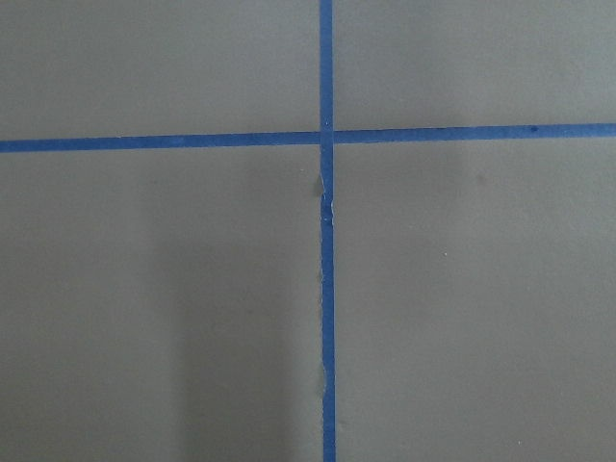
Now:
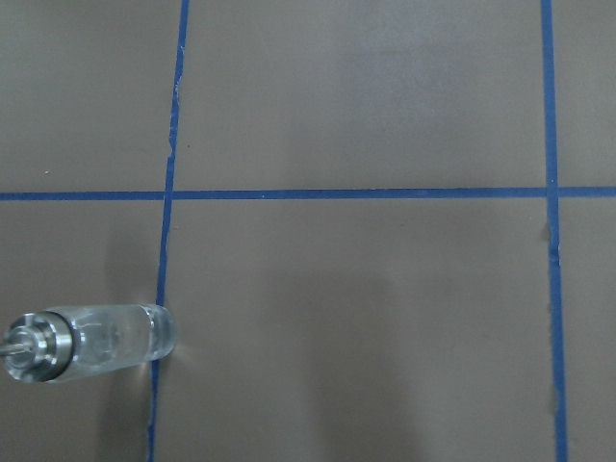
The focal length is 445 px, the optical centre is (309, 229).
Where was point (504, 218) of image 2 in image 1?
[272, 171]
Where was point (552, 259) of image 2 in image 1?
[325, 218]
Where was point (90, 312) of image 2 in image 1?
out of view
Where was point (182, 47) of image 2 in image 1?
out of view
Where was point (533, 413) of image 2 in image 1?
[300, 396]
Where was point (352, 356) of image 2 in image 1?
[97, 343]
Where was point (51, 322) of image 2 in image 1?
out of view
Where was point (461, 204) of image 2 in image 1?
[222, 154]
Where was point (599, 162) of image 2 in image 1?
[379, 100]
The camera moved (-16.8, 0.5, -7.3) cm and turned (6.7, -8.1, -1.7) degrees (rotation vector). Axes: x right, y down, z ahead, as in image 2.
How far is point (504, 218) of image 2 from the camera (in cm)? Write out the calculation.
Match in image 1: (272, 171)
Lens distortion: small
With the camera's turn undone = (272, 171) rotated by (-6.7, 8.1, 1.7) degrees = (336, 223)
Shift in x = 336 − 504 = -168 px
Pixels from centre = 336 − 309 = 27 px
Depth = (focal length × move right − pixels from centre × move ahead) / shift = (445 × (-16.8) − 27 × (-7.3)) / (-168) = (-7476 − (-197.1)) / (-168) = -7278.9 / (-168) = 43.3 cm
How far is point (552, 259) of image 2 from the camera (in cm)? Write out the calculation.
Match in image 1: (325, 218)
Lens distortion: small
With the camera's turn undone = (325, 218) rotated by (-6.7, 8.1, 1.7) degrees = (389, 272)
Shift in x = 389 − 552 = -163 px
Pixels from centre = 389 − 309 = 80 px
Depth = (focal length × move right − pixels from centre × move ahead) / shift = (445 × (-16.8) − 80 × (-7.3)) / (-163) = (-7476 − (-584)) / (-163) = -6892 / (-163) = 42.3 cm
